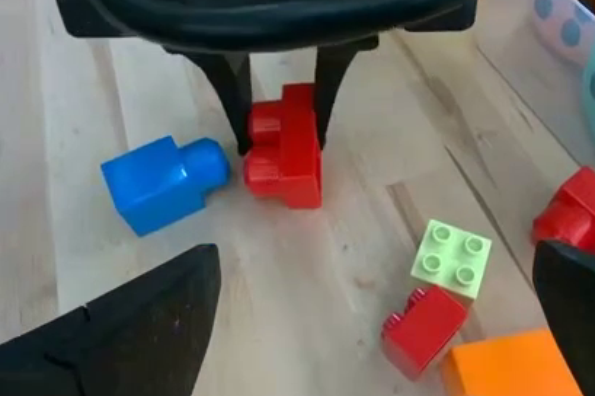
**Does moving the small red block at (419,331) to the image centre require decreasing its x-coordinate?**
Yes.

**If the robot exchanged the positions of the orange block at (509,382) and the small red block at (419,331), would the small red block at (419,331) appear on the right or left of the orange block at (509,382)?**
Right.

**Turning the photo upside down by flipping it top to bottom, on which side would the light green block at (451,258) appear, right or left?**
Right.

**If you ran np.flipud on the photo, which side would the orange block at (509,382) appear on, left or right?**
Right.

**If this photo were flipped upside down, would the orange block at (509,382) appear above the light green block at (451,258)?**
Yes.

